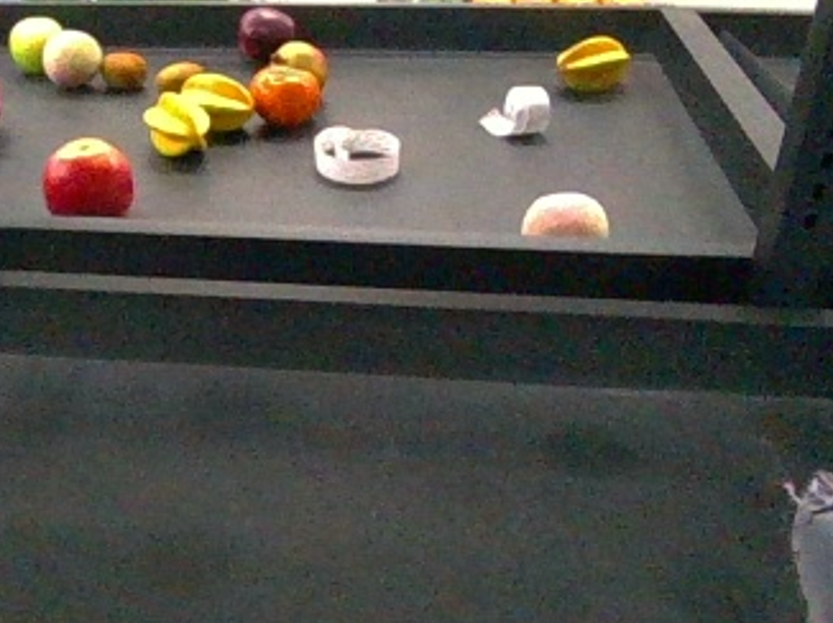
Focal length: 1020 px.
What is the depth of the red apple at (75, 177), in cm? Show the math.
Actual span ~ 9.3 cm
Edges: (44, 177), (131, 177)
Span in the image = 131 - 44 = 87 px
Depth = focal length * actual span / span in the image = 1020 * 9.3 / 87 = 109.0 cm
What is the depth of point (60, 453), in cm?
76.4
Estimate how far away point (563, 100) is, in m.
1.38
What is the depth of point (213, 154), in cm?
127.6
